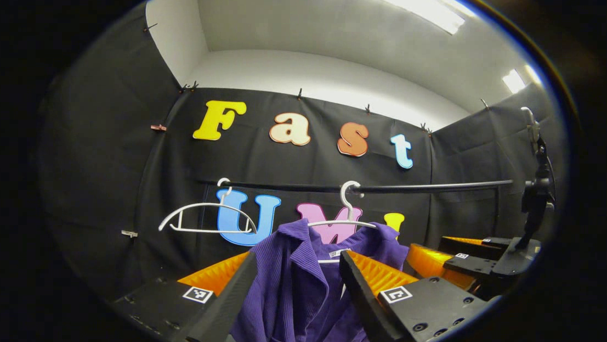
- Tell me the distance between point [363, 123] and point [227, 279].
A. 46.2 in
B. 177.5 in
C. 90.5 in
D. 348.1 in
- A. 46.2 in
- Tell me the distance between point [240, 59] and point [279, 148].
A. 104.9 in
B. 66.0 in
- B. 66.0 in
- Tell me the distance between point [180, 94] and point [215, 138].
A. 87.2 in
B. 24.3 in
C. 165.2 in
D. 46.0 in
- B. 24.3 in
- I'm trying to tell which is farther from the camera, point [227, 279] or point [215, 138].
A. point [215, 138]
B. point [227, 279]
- A. point [215, 138]
